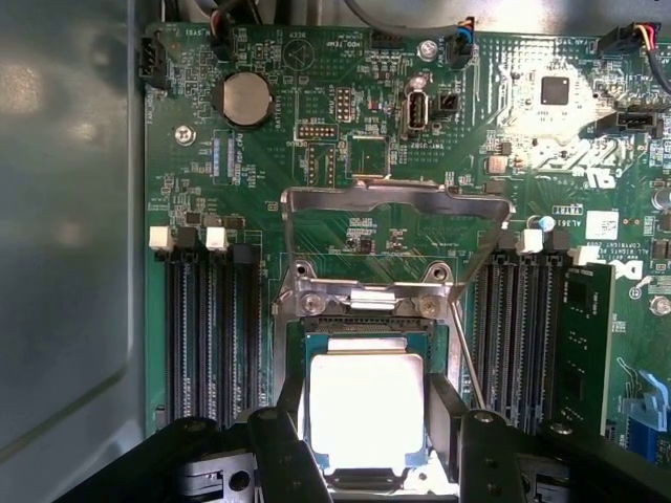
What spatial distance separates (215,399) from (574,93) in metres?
0.191

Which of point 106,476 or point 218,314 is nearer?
point 106,476

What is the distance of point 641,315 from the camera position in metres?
0.171

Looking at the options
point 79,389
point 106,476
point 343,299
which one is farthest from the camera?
point 343,299

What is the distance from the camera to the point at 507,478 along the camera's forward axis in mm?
77

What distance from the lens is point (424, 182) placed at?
0.534 ft

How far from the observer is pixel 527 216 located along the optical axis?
6.59 inches

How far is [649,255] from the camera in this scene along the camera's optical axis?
0.555ft

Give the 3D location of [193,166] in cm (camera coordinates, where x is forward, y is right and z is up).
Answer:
(16.5, -5.7, 3.6)

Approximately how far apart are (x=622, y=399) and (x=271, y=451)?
0.532 feet

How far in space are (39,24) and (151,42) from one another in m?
0.048

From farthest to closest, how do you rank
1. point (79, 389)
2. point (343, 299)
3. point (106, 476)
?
point (343, 299) > point (79, 389) > point (106, 476)

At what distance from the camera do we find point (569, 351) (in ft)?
0.520

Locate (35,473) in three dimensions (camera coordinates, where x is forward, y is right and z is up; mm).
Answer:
(111, -82, -59)

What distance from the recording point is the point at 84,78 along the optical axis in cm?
12.9

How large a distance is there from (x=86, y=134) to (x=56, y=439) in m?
0.094

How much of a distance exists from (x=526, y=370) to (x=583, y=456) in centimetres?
8.5

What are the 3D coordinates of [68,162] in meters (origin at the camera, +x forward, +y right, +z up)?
(0.123, -0.080, 0.028)

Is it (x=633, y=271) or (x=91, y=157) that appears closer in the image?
(x=91, y=157)

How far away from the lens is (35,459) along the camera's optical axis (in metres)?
0.111

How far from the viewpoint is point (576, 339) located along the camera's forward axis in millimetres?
155

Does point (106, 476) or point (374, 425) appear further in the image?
point (374, 425)
